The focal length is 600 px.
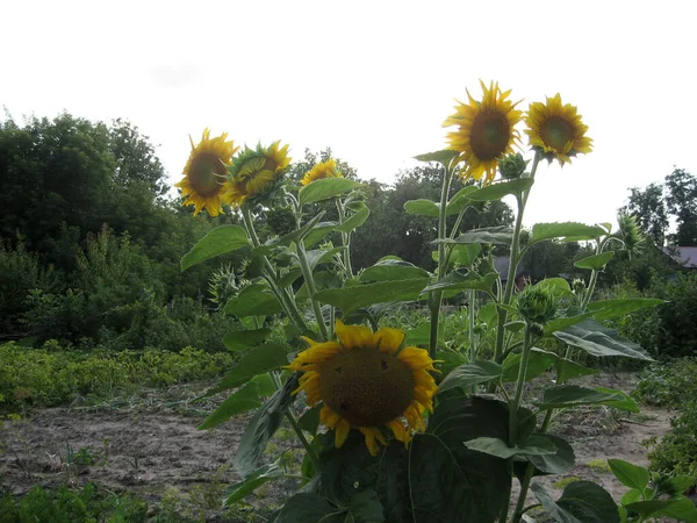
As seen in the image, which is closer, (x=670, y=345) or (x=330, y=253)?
(x=330, y=253)

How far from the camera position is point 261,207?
3.71ft

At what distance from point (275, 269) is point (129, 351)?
541cm

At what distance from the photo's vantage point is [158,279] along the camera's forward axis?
381 inches

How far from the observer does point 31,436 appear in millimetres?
3590

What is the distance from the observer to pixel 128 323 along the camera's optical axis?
7805mm

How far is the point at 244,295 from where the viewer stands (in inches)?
44.8

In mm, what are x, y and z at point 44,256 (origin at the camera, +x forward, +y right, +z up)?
(11820, -5977, 103)

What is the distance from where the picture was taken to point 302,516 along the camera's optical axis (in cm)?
93

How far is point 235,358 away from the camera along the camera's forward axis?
5906mm

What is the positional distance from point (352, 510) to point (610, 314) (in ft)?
1.87

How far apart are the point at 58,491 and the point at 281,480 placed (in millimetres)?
840

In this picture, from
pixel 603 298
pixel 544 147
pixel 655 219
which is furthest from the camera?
pixel 655 219

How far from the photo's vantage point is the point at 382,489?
3.01 ft

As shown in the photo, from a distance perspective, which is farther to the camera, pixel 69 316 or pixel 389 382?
pixel 69 316

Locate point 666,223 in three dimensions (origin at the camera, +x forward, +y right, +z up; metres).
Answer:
(40.78, 21.57, 2.56)

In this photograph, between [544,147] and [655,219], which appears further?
[655,219]

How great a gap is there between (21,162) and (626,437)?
14.3 meters

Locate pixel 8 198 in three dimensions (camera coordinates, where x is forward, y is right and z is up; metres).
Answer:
(13.48, -7.62, 1.42)

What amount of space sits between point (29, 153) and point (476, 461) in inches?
639

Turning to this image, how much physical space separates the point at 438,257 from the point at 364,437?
48 centimetres

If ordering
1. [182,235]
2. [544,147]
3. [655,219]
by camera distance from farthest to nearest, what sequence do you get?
[655,219] → [182,235] → [544,147]

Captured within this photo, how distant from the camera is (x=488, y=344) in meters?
4.26
